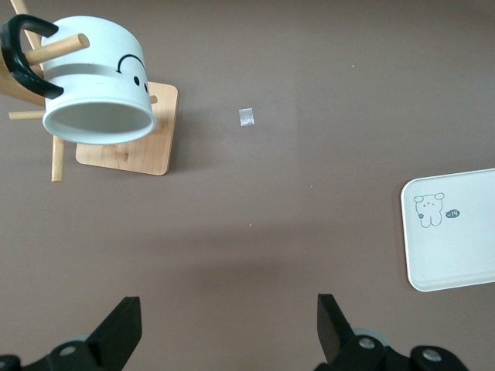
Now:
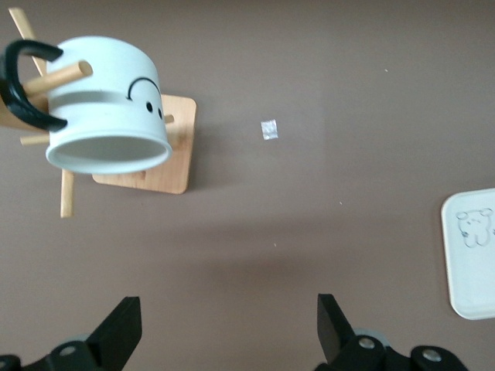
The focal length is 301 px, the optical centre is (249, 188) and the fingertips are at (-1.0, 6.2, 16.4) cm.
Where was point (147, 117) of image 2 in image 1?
[135, 89]
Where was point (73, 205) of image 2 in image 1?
[63, 172]
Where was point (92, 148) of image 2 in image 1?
[84, 116]
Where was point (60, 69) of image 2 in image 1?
[59, 41]
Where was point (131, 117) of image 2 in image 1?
[121, 87]
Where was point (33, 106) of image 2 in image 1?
[34, 73]
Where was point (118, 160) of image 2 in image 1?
[107, 131]
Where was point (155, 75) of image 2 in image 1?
[141, 54]
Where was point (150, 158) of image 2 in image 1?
[136, 130]
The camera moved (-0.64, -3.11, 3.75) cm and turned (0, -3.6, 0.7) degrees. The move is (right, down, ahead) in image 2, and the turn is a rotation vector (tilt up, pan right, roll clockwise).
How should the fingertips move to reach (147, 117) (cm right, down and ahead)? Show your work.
Match in image 1: (135, 89)
Lens distortion: small
With the camera's turn undone = (135, 89) rotated by (0, 3.6, -0.7) degrees = (155, 92)
Disparity in y = 92 - 117 = -25 px
Pixels from centre = 92 - 188 = -96 px
Depth = (focal length · move down - pixels from centre · move ahead) / disparity = (301 · (-3.11) - (-96) · 3.75) / (-25) = (-936.11 - (-360)) / (-25) = -576.11 / (-25) = 23.0 cm
Right of the camera = (x - centre x) · depth / focal length = (147 - 249) · 23.0 / 301 = -7.8 cm
Down from the camera = (y - centre y) · depth / focal length = (117 - 188) · 23.0 / 301 = -5.4 cm
Offset = (right, down, depth) - fingertips = (-7.8, -5.4, 23.0) - (-1.0, 6.2, 16.4) = (-6.8, -11.6, 6.6) cm
If I closed now, would that point be between the fingertips? no
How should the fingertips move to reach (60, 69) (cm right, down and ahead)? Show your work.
Match in image 1: (59, 41)
Lens distortion: small
With the camera's turn undone = (59, 41) rotated by (0, 3.6, -0.7) degrees = (83, 48)
Disparity in x = 83 - 60 = 23 px
Pixels from centre = 83 - 249 = -166 px
Depth = (focal length · move right - pixels from centre · move ahead) / disparity = (301 · (-0.64) - (-166) · 3.75) / 23 = (-192.64 - (-622.5)) / 23 = 429.86 / 23 = 18.7 cm
Right of the camera ≈ -11.9 cm
Down from the camera ≈ -7.5 cm
Offset = (right, down, depth) - fingertips = (-11.9, -7.5, 18.7) - (-1.0, 6.2, 16.4) = (-10.9, -13.7, 2.3) cm
If I closed now, would that point be between the fingertips? no
